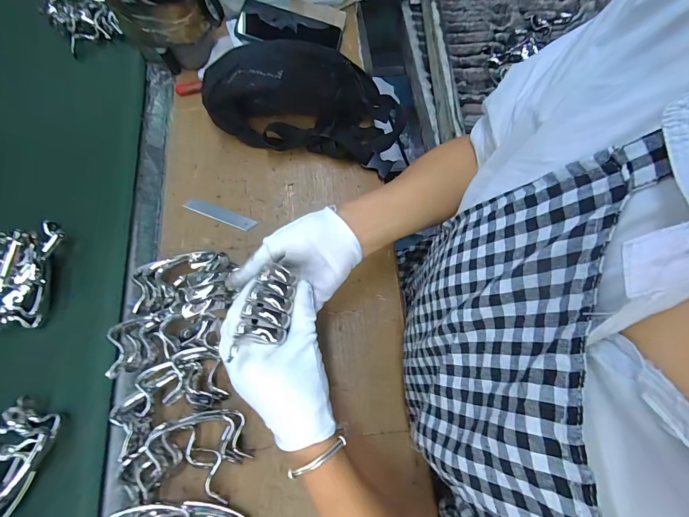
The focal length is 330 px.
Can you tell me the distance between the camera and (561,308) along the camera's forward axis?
0.579 feet

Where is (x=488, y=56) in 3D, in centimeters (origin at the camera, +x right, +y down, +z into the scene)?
(30.4, -42.7, 69.4)

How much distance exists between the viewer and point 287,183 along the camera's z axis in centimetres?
47.2

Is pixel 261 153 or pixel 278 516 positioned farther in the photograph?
pixel 261 153

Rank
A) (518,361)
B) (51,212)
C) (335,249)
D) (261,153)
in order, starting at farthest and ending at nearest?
(51,212)
(261,153)
(335,249)
(518,361)

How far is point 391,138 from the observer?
0.500 metres

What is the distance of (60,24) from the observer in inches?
21.53

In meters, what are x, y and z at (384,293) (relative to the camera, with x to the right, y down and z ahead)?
(0.053, 0.046, 0.428)

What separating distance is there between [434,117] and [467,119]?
0.092 meters

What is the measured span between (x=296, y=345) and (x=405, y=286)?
22.3cm

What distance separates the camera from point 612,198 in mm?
166

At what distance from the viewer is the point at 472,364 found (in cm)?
22.6

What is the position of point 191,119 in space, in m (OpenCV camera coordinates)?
(-0.239, -0.218, 0.512)

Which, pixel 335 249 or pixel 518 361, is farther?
pixel 335 249

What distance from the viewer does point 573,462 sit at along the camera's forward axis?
148mm

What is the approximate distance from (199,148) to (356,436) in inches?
17.79

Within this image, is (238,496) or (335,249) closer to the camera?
(335,249)

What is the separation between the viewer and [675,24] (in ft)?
0.506

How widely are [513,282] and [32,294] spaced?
1.701 feet

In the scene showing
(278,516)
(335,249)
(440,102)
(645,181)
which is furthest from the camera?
(440,102)

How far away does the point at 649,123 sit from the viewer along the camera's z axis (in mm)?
162

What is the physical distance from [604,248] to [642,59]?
9.7cm

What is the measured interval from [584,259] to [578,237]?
12mm
